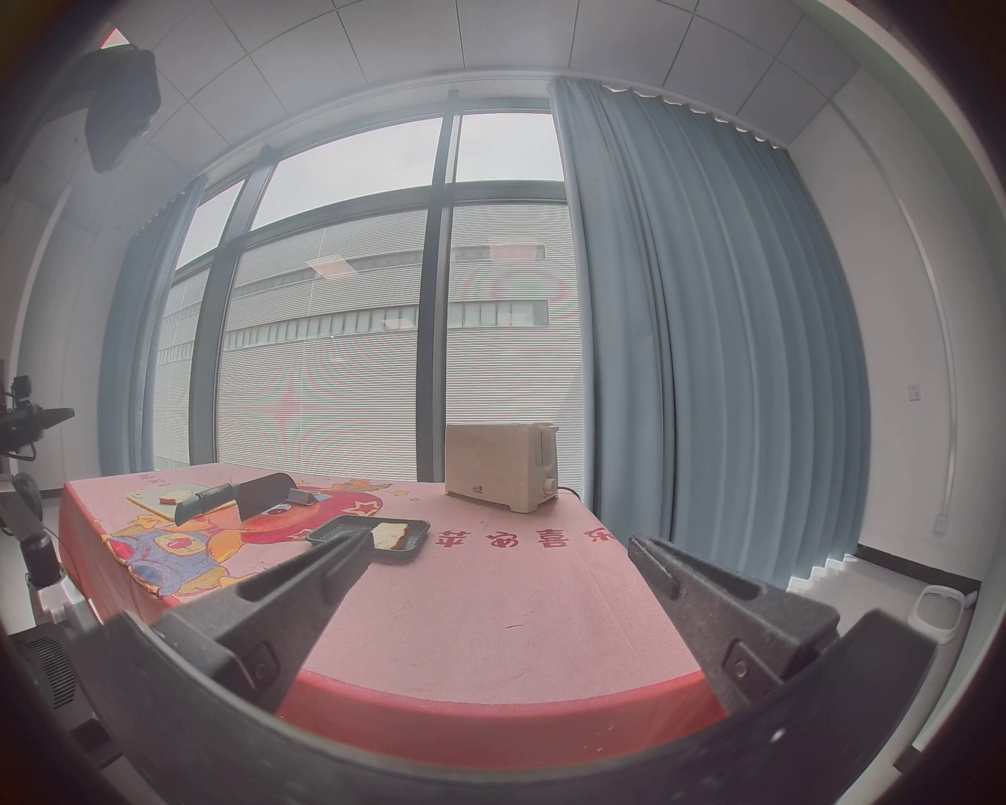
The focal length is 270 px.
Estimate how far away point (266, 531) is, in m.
0.301
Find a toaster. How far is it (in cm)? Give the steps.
Position in the image: (501, 464)
Edges: (501, 423), (501, 504)
Apparent span = 504 - 423 = 81 px
Actual span ~ 15.2 cm
Distance = focal length * actual span / apparent span = 270 * 15.2 / 81 = 50.7 cm
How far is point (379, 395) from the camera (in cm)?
106.0
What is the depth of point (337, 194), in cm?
114.3
